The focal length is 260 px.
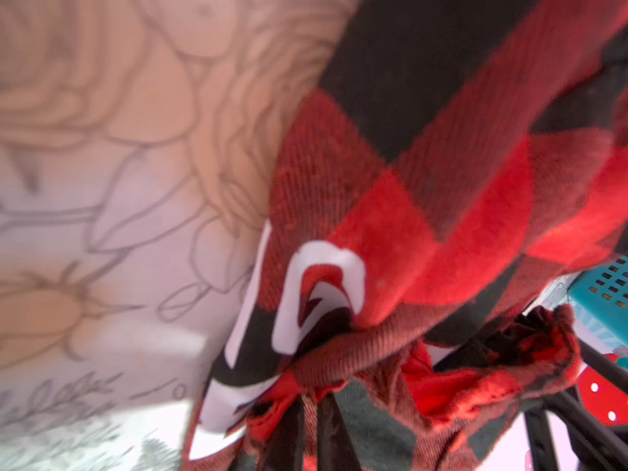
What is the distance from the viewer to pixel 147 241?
0.043m

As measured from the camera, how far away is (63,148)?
34mm

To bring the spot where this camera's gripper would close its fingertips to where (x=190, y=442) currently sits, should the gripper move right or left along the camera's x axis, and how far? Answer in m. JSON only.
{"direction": "left", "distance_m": 0.037}

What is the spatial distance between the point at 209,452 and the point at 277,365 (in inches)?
1.68

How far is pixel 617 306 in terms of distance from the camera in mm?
307

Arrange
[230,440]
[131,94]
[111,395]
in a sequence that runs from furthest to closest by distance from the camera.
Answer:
1. [230,440]
2. [111,395]
3. [131,94]

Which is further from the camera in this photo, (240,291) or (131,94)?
(240,291)

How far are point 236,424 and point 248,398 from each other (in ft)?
0.047

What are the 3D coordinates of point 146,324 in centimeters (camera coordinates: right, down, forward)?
(-3.3, 1.6, 5.0)

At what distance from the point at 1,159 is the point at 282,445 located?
2.84 inches

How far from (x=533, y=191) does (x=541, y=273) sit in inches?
2.68

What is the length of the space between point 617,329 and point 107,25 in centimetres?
47.9

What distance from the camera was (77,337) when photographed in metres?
0.045

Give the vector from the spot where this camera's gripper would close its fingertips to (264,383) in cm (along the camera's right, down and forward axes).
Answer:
(-1.2, -1.8, -2.4)

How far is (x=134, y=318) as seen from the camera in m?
0.049

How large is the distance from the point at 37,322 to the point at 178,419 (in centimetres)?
4.5

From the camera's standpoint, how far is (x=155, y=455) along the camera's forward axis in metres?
0.072

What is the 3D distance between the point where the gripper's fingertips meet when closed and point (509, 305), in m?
0.091

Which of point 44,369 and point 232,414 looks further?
point 232,414

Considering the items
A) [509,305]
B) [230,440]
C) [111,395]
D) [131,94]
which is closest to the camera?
[131,94]

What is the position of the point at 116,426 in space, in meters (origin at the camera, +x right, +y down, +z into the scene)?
(-0.046, 0.042, 0.060)

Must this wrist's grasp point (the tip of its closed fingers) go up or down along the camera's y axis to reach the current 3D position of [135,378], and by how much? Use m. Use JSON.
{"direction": "up", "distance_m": 0.026}

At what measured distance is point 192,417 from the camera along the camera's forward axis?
0.238 feet

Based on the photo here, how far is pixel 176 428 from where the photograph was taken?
2.81 inches

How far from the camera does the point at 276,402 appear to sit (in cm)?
7.4

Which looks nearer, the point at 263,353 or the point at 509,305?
the point at 263,353

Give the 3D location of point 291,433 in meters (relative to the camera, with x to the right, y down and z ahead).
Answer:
(-0.006, 0.049, 0.068)
